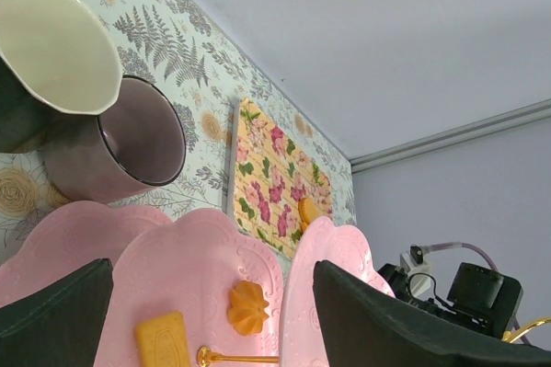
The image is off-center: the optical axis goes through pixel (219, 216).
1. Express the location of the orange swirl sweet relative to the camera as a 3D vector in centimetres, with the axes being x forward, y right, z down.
(30.3, 2.3, 6.9)
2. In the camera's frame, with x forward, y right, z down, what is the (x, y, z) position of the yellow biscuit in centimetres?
(23.7, -3.3, 8.7)
